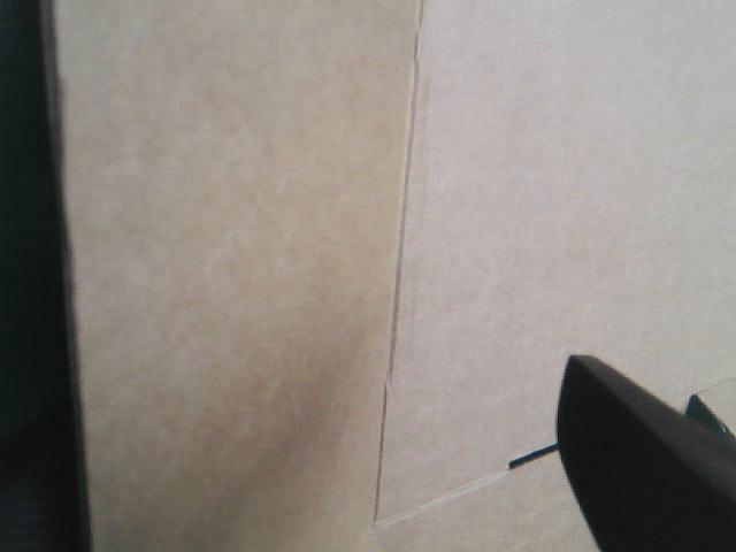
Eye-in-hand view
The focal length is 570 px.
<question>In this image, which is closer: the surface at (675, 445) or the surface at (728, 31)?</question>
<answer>surface at (675, 445)</answer>
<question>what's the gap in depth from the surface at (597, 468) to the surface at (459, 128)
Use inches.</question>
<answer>2.2</answer>
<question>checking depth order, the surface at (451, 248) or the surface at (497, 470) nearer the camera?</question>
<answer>surface at (451, 248)</answer>
